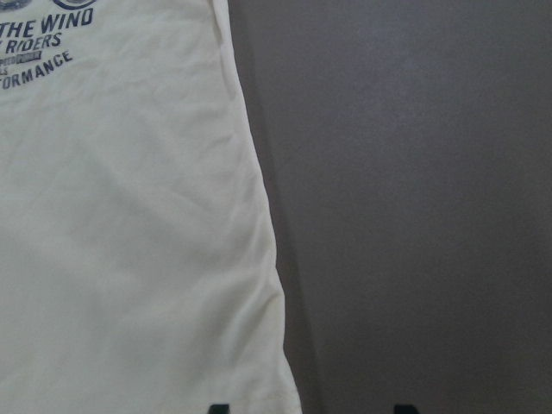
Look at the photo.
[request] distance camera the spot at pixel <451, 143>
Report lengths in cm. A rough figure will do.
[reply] 21 centimeters
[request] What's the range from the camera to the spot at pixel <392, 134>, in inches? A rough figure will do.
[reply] 9 inches
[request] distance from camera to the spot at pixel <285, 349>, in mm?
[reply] 184 millimeters
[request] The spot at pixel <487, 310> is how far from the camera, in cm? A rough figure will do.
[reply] 18 centimeters
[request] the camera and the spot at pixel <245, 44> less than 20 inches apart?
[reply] yes
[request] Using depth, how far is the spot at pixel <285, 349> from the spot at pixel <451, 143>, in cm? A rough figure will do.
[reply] 14 centimeters
